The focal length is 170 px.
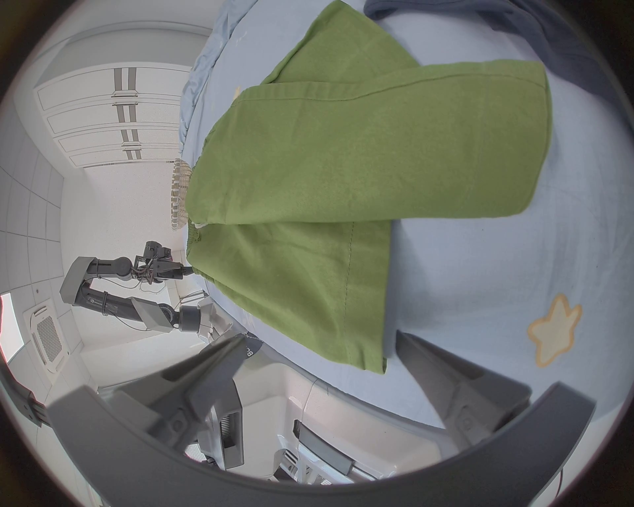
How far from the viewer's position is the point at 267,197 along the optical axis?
0.421 ft

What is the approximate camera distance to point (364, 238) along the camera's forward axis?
9.6 cm

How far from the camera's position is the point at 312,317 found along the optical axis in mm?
116

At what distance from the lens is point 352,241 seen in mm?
101

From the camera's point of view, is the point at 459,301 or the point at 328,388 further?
the point at 328,388

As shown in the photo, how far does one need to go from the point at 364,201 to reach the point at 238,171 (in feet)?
0.514

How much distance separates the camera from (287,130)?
0.123 m

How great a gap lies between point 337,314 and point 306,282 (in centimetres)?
3.6

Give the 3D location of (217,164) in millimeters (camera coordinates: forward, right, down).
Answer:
(190, -129, -118)

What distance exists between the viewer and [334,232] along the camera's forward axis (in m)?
0.108

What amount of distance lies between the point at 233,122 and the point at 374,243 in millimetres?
204

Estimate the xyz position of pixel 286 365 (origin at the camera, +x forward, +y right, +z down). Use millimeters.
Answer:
(196, -39, 144)

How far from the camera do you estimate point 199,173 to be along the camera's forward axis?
0.687ft

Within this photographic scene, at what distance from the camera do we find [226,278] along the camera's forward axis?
0.647 ft

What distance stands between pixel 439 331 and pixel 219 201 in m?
0.258

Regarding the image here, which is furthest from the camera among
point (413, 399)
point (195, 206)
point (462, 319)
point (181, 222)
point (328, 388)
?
point (181, 222)

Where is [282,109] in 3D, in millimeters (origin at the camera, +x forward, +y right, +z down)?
(121, -30, -126)

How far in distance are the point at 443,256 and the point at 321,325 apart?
0.084 m

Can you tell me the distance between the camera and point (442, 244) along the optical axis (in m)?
0.074

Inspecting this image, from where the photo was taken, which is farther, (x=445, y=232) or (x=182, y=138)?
(x=182, y=138)

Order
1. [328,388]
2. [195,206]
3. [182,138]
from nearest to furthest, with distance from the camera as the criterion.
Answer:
1. [328,388]
2. [195,206]
3. [182,138]

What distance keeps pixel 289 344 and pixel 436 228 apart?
0.191 metres

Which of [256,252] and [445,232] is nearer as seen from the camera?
[445,232]
